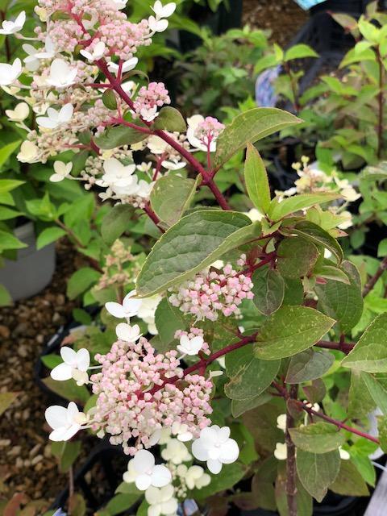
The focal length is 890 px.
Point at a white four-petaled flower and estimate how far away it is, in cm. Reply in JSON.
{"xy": [215, 447], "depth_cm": 57.6}
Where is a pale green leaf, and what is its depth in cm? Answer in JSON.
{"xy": [193, 248], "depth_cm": 55.8}
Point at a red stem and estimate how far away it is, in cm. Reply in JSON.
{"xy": [167, 139], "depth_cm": 64.1}
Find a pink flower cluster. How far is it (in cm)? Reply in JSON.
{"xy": [145, 395], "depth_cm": 55.0}
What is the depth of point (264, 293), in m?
0.606
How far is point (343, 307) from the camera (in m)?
0.680
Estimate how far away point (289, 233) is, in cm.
58.8
